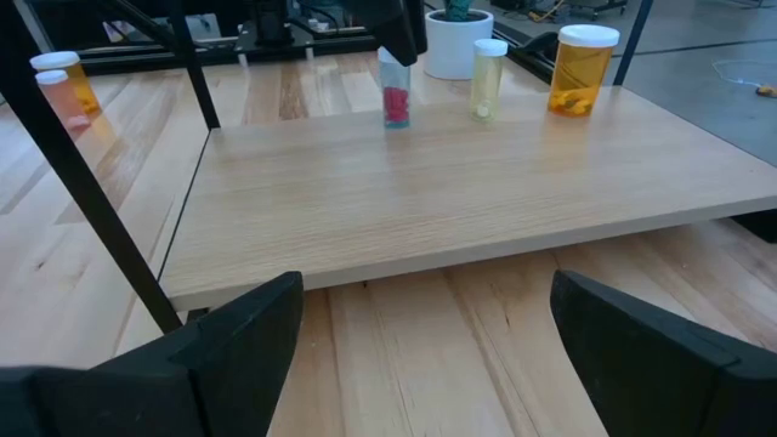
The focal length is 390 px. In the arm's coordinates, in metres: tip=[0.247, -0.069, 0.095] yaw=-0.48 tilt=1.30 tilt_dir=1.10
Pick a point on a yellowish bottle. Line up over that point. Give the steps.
Yellowish bottle: pixel (488, 78)
Spot straight below the gripper: below the image
Offset right in the image ≈ 0.074 m
Offset up in the image ≈ 0.274 m
Image right, in the arm's axes = (cos(yaw), sin(yaw)) = (cos(-0.48), sin(-0.48)) = (0.887, -0.462)
Image up, in the arm's axes = (-sin(yaw), cos(yaw)) = (0.462, 0.887)
Move = offset right × image right + offset up × image up = 0.074 × (0.887, -0.462) + 0.274 × (0.462, 0.887) = (0.192, 0.209) m
Goal = tip + move = (0.247, -0.069) + (0.192, 0.209) = (0.439, 0.140) m
Length of the move = √(0.192² + 0.209²) = 0.284 m
Lined up before the move (within 0.02 m)? 0.284 ≥ 0.02, so no
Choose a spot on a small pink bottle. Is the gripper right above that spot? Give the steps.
Small pink bottle: pixel (397, 102)
Spot straight below the gripper: below the image
Offset right in the image ≈ -0.007 m
Offset up in the image ≈ 0.256 m
Image right, in the arm's axes = (cos(yaw), sin(yaw)) = (cos(-0.48), sin(-0.48)) = (0.887, -0.462)
Image up, in the arm's axes = (-sin(yaw), cos(yaw)) = (0.462, 0.887)
Move = offset right × image right + offset up × image up = -0.007 × (0.887, -0.462) + 0.256 × (0.462, 0.887) = (0.112, 0.230) m
Goal = tip + move = (0.247, -0.069) + (0.112, 0.230) = (0.359, 0.161) m
Length of the move = √(0.112² + 0.230²) = 0.256 m
Lined up (within 0.02 m)? 0.256 ≥ 0.02, so no
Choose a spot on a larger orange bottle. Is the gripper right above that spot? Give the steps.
Larger orange bottle: pixel (582, 71)
Spot straight below the gripper: below the image
Offset right in the image ≈ 0.156 m
Offset up in the image ≈ 0.279 m
Image right, in the arm's axes = (cos(yaw), sin(yaw)) = (cos(-0.48), sin(-0.48)) = (0.887, -0.462)
Image up, in the arm's axes = (-sin(yaw), cos(yaw)) = (0.462, 0.887)
Move = offset right × image right + offset up × image up = 0.156 × (0.887, -0.462) + 0.279 × (0.462, 0.887) = (0.267, 0.175) m
Goal = tip + move = (0.247, -0.069) + (0.267, 0.175) = (0.514, 0.106) m
Length of the move = √(0.267² + 0.175²) = 0.319 m
Lined up (within 0.02 m)? 0.319 ≥ 0.02, so no
